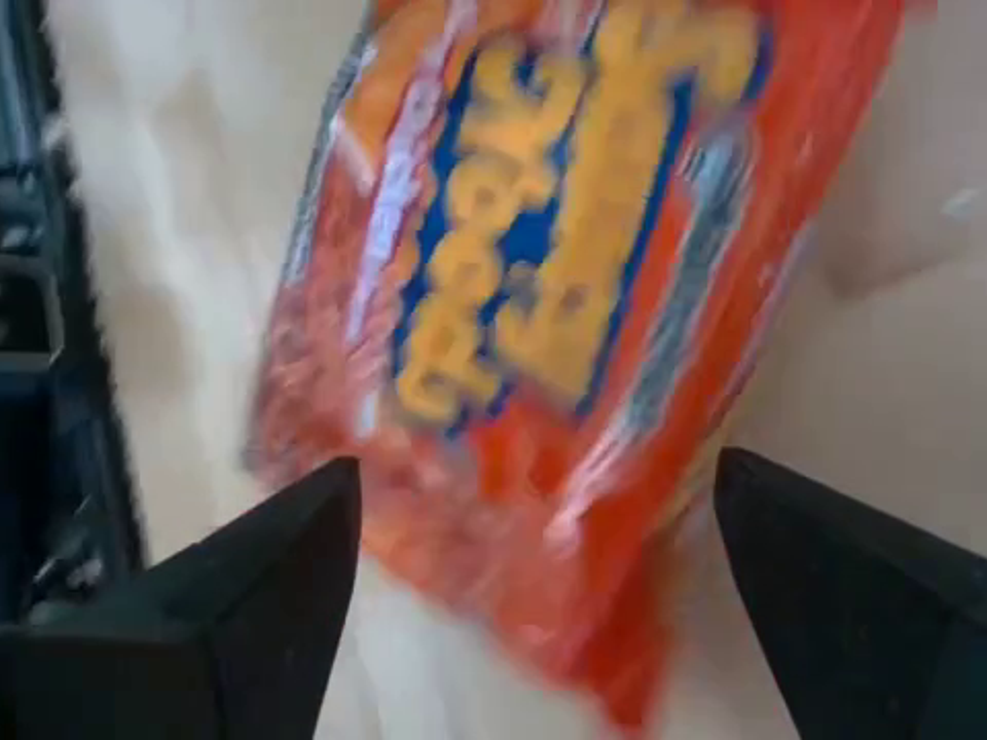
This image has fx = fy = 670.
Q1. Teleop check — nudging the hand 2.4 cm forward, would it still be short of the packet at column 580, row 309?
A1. Nope.

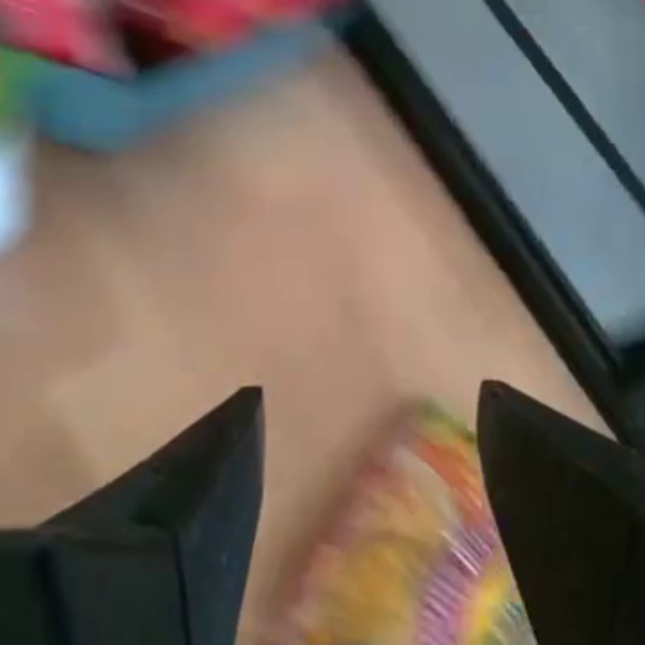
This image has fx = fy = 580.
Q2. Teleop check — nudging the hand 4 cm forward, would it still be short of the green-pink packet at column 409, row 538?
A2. Yep.

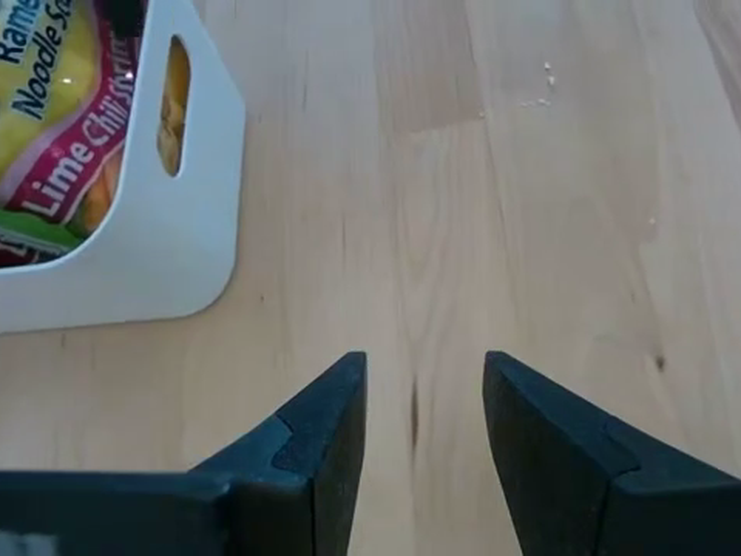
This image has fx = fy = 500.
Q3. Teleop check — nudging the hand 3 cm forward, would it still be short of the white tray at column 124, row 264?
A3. Yep.

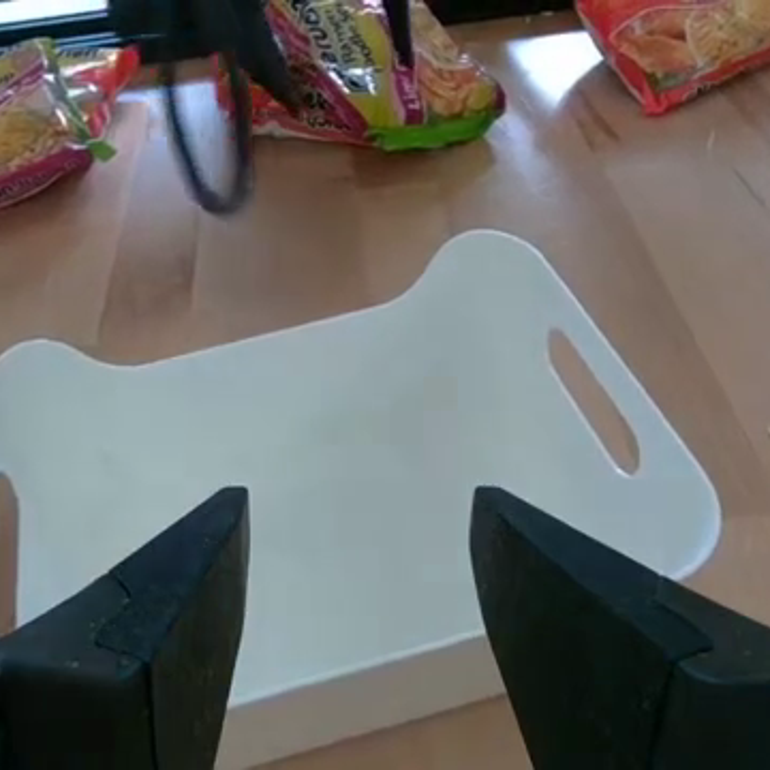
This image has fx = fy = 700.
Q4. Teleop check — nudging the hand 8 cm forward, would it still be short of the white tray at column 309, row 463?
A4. Yep.

